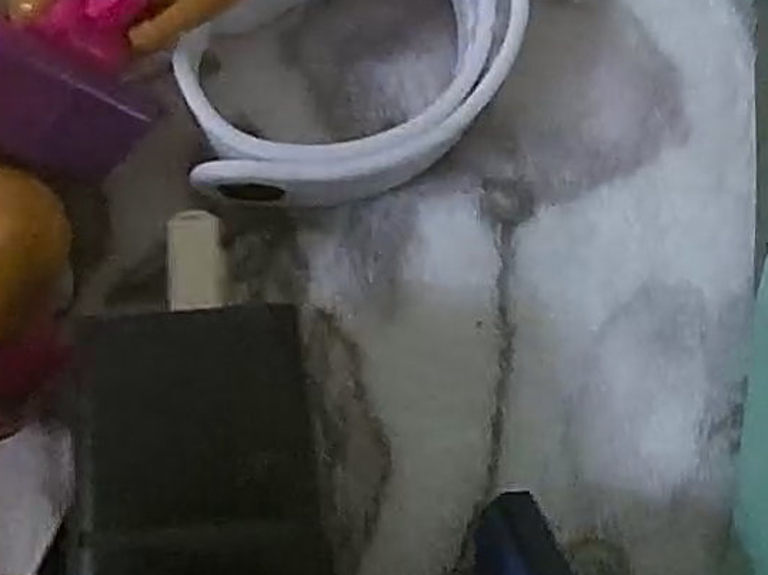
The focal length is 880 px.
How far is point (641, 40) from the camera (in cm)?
14.2
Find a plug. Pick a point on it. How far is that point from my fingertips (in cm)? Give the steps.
Where the fingertips would meet: at (301, 519), depth ~ 12.9 cm
Plug: at (203, 564), depth ~ 9.0 cm
Ahead = object depth - fingertip depth = 9.0 - 12.9 = -3.9 cm
Right of the fingertips ~ -1.1 cm
Down from the fingertips ~ -0.6 cm
Straight-line distance = sqrt(ahead**2 + right**2 + down**2) = sqrt((-3.9)**2 + (-1.1)**2 + (-0.6)**2) = 4.1 cm
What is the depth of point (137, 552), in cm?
9.0
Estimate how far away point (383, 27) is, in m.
0.145
